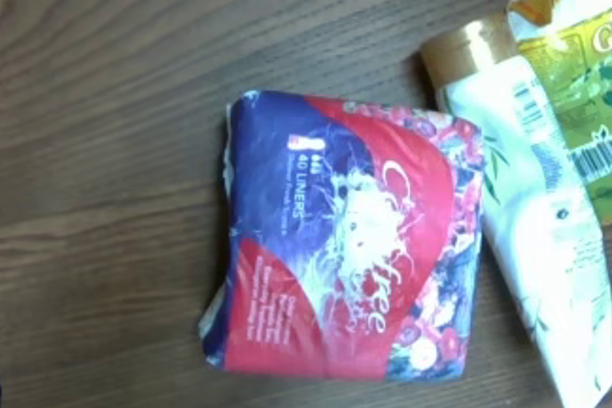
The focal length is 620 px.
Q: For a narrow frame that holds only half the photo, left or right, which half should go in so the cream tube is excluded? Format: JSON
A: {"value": "left"}
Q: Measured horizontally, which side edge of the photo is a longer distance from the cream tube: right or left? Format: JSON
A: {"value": "left"}
